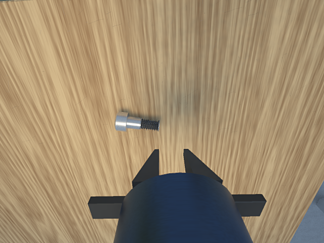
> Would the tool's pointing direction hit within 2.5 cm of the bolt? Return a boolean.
False
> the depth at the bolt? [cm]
I'd say 25.0 cm.
